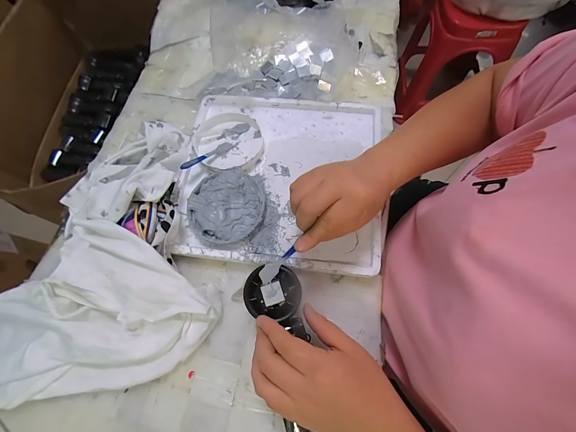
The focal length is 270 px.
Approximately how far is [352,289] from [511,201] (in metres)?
0.188

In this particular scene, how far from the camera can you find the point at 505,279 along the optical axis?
17.8cm

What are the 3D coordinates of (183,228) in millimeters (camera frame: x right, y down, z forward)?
(-137, 16, 350)

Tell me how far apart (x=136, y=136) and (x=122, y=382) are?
0.346 meters

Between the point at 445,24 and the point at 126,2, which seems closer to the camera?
the point at 126,2

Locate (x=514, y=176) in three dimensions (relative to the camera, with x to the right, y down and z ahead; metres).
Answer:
(0.163, -0.028, 0.192)

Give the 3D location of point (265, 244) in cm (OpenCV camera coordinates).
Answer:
(-2.8, 3.6, 33.5)

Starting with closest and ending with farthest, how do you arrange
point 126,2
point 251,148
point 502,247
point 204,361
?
point 502,247 → point 204,361 → point 251,148 → point 126,2

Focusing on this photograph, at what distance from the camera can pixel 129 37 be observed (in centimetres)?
88.8

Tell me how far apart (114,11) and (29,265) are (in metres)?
0.834

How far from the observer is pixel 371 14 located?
18.22 inches

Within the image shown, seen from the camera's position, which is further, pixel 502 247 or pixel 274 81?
pixel 274 81

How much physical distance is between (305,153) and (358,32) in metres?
0.250

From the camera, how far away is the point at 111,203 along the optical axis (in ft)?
1.010

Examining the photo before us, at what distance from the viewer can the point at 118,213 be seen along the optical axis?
0.310m

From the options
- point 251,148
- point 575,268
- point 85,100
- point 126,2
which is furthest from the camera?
point 85,100

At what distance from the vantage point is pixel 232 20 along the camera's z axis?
1.435ft

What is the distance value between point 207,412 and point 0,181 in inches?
30.69

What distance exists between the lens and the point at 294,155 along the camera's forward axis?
0.380m

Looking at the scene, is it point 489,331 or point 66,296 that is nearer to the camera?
point 489,331

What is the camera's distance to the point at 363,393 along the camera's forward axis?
0.208m

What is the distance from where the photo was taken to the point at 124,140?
0.427m

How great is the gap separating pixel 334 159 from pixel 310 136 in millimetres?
53
